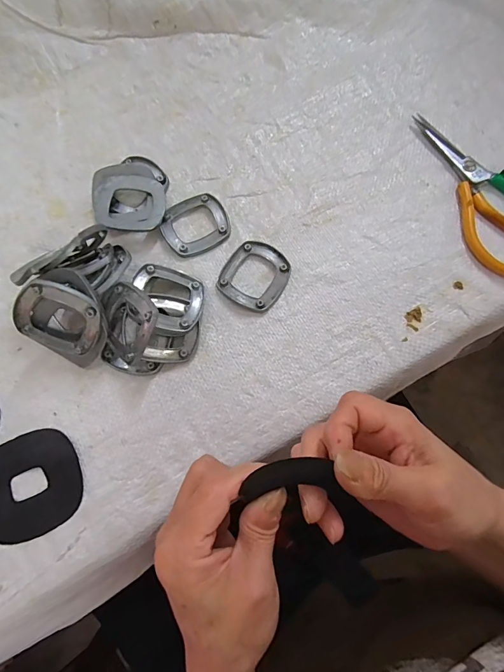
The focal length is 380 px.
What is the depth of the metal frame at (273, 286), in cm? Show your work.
Edges: (274, 247), (237, 304)
Real size ≈ 6.1 cm
Size in the image = √((274 - 237)² + (304 - 247)²) = 68 px
Distance = focal length × real size / size in the image = 380 × 6.1 / 68 = 34.1 cm
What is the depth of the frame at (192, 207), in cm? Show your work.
Edges: (164, 239), (225, 211)
Real size ≈ 6.3 cm
Size in the image = √((225 - 164)² + (239 - 211)²) = 67 px
Distance = focal length × real size / size in the image = 380 × 6.3 / 67 = 35.7 cm
